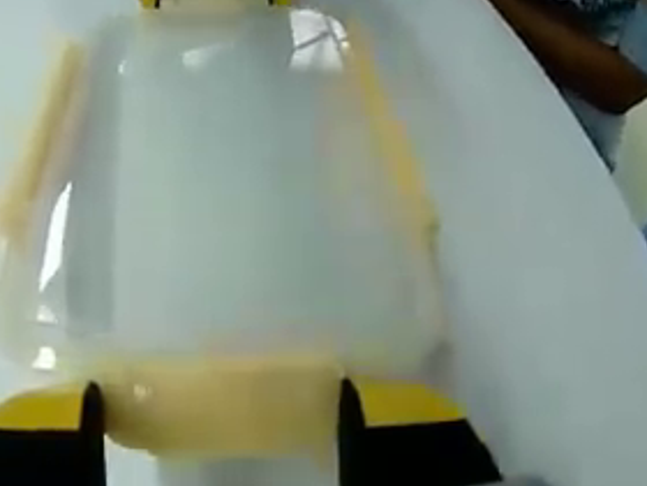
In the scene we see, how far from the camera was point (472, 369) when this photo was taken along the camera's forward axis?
182 millimetres

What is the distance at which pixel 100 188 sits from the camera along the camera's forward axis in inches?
7.43

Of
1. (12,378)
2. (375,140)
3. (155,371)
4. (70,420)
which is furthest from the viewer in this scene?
(375,140)

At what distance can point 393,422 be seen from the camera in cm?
9.7

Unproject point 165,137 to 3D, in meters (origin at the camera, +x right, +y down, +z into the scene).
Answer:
(-0.070, -0.047, 0.206)

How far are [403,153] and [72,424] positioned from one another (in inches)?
7.05

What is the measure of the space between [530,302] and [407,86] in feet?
0.41

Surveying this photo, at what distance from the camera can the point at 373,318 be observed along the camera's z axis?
7.29 inches

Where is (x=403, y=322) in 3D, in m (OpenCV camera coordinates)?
(0.031, 0.031, 0.186)

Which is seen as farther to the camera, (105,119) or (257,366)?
(105,119)

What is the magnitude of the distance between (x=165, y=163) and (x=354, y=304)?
0.10m

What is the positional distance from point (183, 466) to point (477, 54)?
26.2 cm

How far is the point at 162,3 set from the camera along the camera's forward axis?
24.7cm

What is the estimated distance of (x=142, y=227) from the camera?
185 millimetres

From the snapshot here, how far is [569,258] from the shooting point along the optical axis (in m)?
0.21

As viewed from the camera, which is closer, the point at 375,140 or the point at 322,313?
the point at 322,313

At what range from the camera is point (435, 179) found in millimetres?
221
